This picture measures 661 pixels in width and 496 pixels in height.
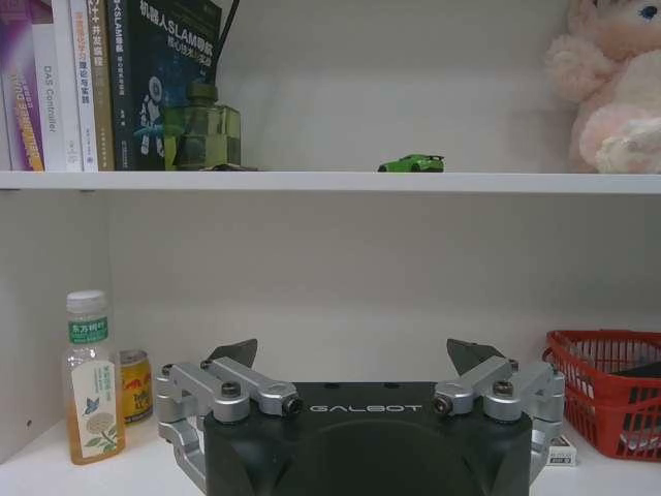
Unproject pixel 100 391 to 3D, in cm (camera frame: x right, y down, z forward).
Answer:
(-27.7, 16.4, 48.3)

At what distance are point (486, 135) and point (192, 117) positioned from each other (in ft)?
1.401

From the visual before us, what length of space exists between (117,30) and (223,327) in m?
0.450

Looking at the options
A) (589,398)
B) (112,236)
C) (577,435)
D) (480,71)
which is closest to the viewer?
(589,398)

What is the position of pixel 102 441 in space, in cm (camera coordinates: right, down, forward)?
(-28.0, 23.0, 49.3)

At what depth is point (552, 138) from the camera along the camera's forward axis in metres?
0.611

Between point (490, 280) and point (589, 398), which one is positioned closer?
point (589, 398)

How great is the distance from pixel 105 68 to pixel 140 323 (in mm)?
419

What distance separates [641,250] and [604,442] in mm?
304

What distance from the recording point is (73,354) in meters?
0.479

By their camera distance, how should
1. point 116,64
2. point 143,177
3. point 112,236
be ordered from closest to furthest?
point 143,177 → point 116,64 → point 112,236

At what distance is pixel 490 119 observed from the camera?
0.614 meters

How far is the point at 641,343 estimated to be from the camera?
635mm

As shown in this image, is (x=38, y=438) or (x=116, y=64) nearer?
(x=116, y=64)

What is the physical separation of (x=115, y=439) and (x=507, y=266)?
60.6 cm

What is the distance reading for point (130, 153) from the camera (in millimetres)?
474

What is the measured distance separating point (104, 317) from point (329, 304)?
1.075 ft

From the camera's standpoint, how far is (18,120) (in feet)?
1.583

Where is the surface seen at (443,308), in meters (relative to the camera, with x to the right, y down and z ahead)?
(0.181, 0.089, 0.660)

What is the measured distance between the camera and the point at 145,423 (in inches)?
22.88

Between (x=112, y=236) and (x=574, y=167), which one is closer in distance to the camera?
(x=574, y=167)

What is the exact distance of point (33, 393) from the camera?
0.535 metres

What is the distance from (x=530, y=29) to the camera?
0.593 meters
